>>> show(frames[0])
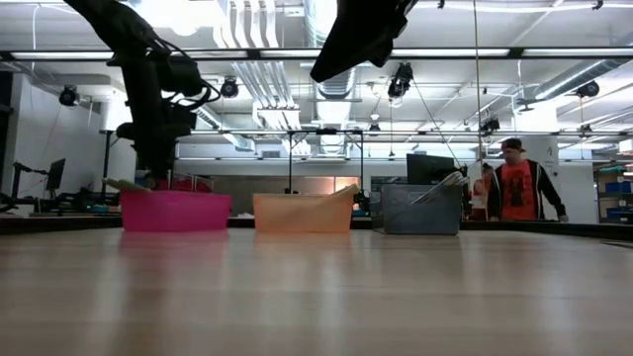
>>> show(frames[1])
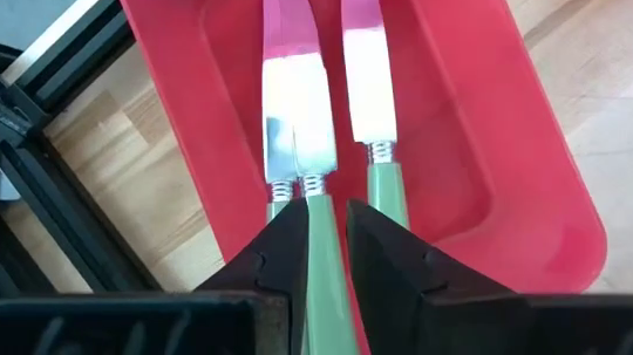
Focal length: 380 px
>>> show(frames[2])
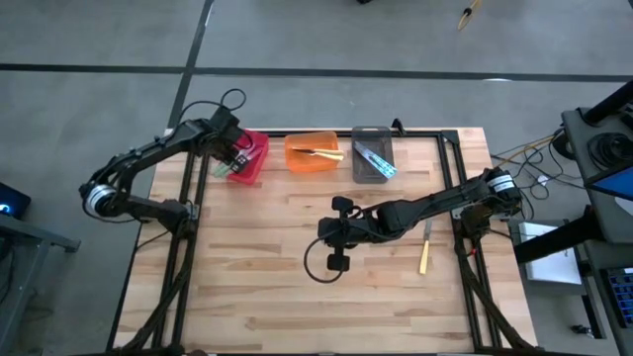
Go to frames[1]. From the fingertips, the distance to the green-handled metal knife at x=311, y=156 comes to 5 cm.
